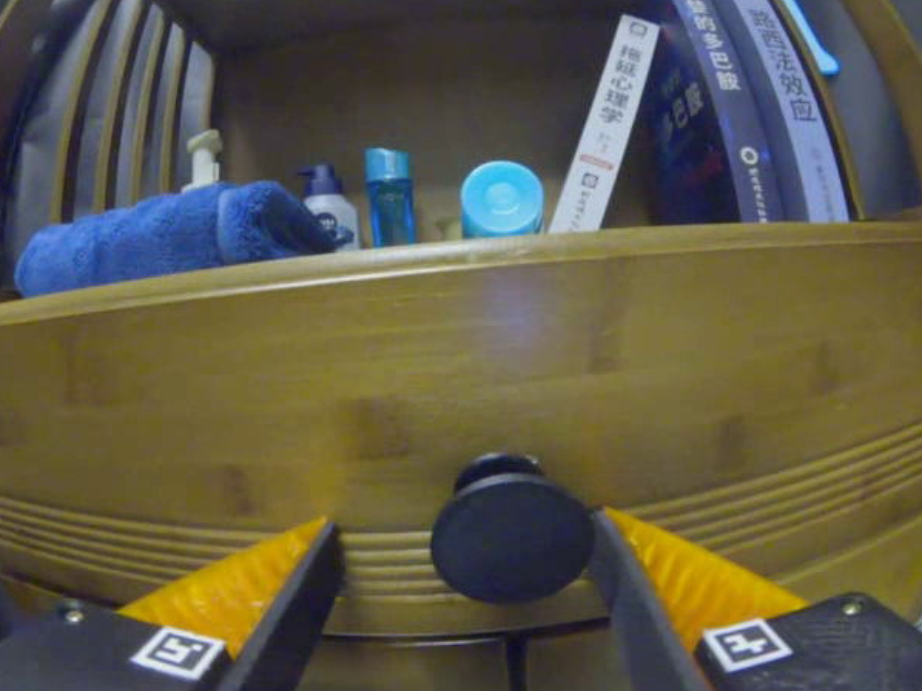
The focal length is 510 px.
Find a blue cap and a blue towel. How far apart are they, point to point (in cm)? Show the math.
Blue cap: at (501, 199), depth ≈ 17.5 cm
Blue towel: at (215, 225), depth ≈ 20.1 cm
Gap in the image plane ≈ 12.6 cm
Depth gap = 20.1 - 17.5 = 2.6 cm
Total distance = sqrt(gap in the image plane^2 + depth gap^2) = sqrt(12.6^2 + 2.6^2) = 12.9 cm
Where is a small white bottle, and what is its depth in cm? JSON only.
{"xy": [324, 199], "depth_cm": 43.1}
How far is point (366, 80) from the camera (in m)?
0.496
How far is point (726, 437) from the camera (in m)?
0.146
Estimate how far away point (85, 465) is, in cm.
13.9
